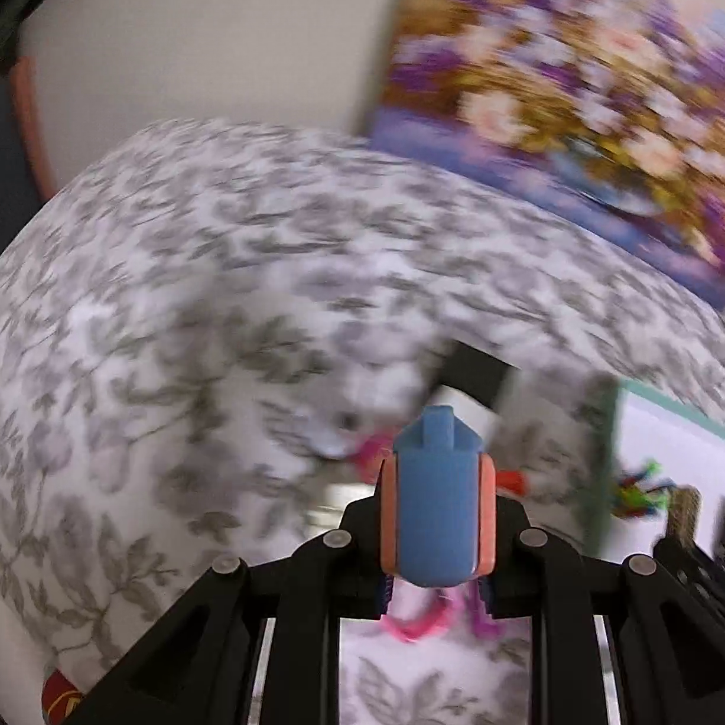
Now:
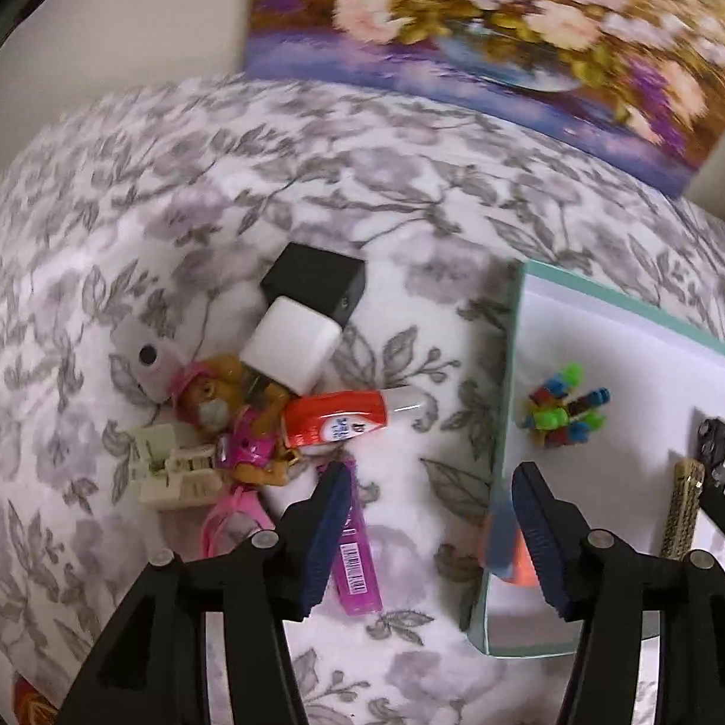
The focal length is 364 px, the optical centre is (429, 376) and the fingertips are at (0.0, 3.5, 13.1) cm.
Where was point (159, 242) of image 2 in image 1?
[310, 302]
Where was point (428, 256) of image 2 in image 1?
[547, 363]
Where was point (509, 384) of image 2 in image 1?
[607, 474]
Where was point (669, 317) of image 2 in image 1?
[714, 424]
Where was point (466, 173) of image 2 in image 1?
[571, 289]
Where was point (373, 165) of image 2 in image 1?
[503, 272]
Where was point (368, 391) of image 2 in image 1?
[511, 471]
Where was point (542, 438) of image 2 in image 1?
[624, 514]
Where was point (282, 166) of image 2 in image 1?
[426, 257]
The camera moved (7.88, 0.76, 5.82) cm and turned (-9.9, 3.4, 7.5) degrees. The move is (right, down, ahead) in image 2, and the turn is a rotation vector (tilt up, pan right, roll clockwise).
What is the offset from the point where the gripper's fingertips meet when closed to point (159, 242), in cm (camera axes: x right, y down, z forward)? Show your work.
In image 1: (310, 302)
Lens distortion: too large to triangulate
Depth ≈ 20.2 cm
Right of the camera ≈ -20.2 cm
Down from the camera ≈ -10.0 cm
From the fingertips = (right, down, depth) − fingertips = (-20.2, -10.0, 20.2) − (0.0, 3.5, 13.1) = (-20.2, -13.5, 7.1) cm
Between the fingers? no
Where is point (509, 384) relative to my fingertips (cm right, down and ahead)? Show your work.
In image 1: (607, 474)
Lens distortion: too large to triangulate
Depth ≈ 18.8 cm
Right of the camera = (x − centre x) × depth / focal length = (509 − 429) × 18.8 / 364 = 4.1 cm
Down from the camera = (y − centre y) × depth / focal length = (384 − 376) × 18.8 / 364 = 0.4 cm
From the fingertips = (right, down, depth) − fingertips = (4.1, 0.4, 18.8) − (0.0, 3.5, 13.1) = (4.1, -3.1, 5.7) cm
Between the fingers? no
